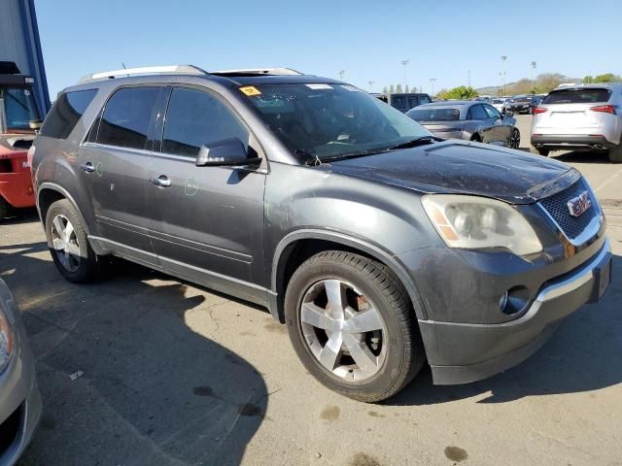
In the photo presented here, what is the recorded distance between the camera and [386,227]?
2471 mm

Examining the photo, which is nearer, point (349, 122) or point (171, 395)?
point (171, 395)

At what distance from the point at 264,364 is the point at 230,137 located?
56.3 inches

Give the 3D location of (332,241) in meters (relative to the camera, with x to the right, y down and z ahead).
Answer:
(0.11, 0.04, 2.68)

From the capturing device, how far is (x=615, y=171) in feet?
32.1

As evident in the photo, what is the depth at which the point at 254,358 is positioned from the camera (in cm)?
334

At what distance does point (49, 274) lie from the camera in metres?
5.17

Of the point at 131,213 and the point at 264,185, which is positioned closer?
the point at 264,185

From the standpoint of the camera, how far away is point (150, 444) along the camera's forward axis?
256cm

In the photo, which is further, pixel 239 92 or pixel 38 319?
pixel 38 319

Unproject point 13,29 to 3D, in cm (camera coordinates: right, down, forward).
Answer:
(-855, -584, 1496)

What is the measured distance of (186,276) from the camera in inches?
146

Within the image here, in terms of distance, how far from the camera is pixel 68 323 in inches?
156

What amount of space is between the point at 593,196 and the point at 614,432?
1.33 metres

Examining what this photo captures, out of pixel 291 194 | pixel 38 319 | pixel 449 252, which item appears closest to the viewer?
pixel 449 252

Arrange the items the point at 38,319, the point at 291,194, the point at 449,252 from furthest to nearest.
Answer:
the point at 38,319, the point at 291,194, the point at 449,252

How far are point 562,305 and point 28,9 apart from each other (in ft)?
57.4

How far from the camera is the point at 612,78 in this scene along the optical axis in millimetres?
68125

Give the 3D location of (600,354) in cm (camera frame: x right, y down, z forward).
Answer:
(177, 75, 319)

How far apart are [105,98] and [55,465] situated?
289 centimetres

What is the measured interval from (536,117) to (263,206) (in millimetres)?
9621

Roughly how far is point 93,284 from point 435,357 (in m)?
3.46

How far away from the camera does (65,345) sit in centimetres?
363
